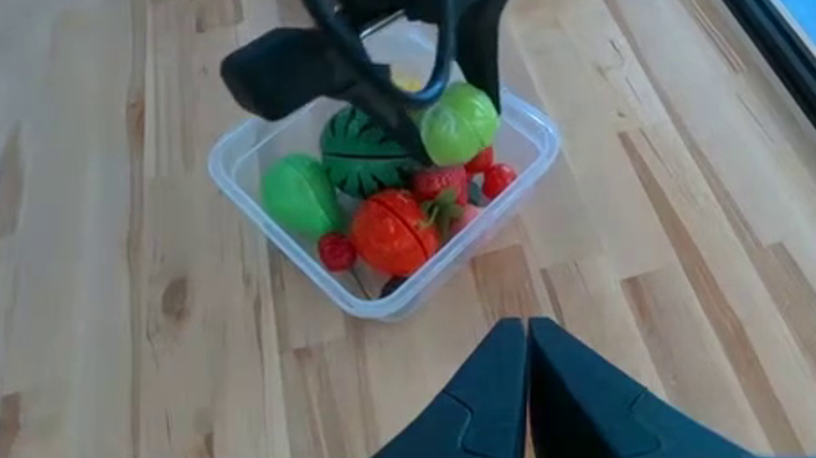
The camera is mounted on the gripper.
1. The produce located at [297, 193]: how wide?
Around 4.4 cm, I'd say.
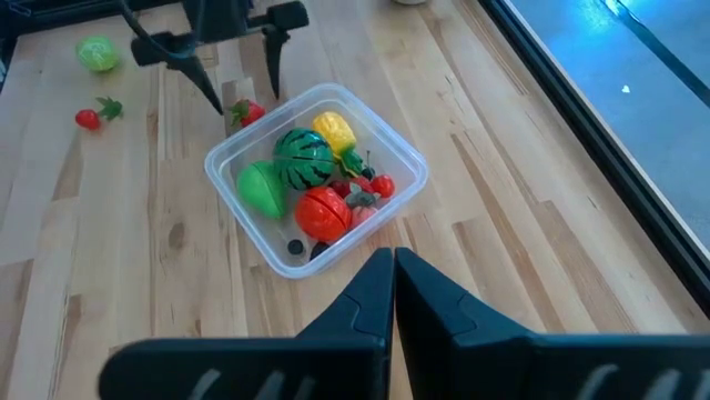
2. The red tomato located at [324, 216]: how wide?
Around 5.3 cm, I'd say.
